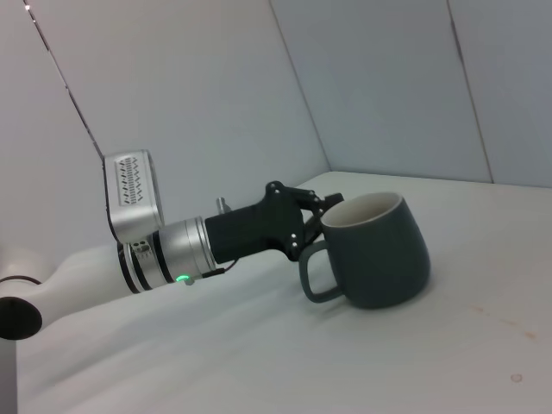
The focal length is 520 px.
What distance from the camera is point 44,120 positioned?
0.798 meters

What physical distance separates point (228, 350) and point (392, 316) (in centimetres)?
16.3

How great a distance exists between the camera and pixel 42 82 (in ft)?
2.591

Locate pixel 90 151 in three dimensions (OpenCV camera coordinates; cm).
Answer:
(-30.3, -9.0, 83.1)

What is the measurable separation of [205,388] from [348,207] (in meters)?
0.215

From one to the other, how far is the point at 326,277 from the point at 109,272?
23.0 cm

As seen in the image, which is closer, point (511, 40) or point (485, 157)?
point (511, 40)

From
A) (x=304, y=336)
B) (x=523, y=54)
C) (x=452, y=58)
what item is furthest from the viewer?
(x=452, y=58)

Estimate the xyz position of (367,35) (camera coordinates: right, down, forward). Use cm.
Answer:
(12.0, -24.1, 73.3)

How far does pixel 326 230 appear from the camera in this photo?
487 millimetres

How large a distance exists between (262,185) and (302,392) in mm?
584

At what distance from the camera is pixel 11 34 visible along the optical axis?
76.3cm

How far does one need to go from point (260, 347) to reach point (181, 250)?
0.118 meters

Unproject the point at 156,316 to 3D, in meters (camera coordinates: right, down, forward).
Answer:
(-0.154, 0.133, 0.647)

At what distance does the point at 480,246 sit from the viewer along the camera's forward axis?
0.528 metres

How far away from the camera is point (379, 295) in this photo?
1.559ft

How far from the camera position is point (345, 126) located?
890 mm

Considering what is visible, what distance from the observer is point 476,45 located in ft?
1.927

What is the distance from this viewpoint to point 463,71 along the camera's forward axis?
0.620 m

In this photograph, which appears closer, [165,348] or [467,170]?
[165,348]

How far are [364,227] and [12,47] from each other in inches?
24.05

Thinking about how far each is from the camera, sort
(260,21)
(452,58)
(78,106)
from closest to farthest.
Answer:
(452,58) < (78,106) < (260,21)

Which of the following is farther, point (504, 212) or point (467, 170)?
point (467, 170)
